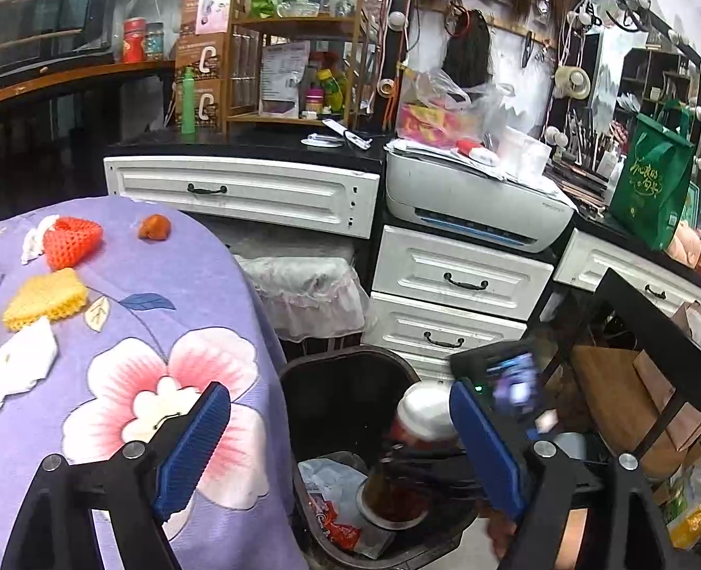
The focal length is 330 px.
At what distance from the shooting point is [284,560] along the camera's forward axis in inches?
6.17

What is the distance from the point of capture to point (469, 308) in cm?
77.4

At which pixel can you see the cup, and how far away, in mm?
(419, 433), 249 mm

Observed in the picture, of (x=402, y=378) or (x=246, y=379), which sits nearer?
(x=246, y=379)

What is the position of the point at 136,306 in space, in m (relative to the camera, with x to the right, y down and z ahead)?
(-0.191, 0.017, 0.245)

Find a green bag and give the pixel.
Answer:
(652, 179)

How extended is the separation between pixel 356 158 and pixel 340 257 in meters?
0.25

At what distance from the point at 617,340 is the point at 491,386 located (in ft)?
3.96

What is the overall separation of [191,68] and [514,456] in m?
1.13

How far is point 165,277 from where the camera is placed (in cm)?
28.5

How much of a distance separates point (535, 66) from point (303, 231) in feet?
3.00

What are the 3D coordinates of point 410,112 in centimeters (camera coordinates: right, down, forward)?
(13.4, -37.8, 63.4)

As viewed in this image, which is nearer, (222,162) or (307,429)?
(307,429)

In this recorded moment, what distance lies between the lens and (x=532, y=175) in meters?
0.56

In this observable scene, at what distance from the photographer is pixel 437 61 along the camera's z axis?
2.580 ft

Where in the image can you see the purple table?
[12,444]

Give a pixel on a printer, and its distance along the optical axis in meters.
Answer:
(477, 205), 0.595 meters

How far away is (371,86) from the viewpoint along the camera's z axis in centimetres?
80.5

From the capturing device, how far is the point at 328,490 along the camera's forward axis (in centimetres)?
48.2

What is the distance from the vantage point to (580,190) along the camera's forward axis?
70.9 centimetres

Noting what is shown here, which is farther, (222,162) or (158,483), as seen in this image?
(222,162)
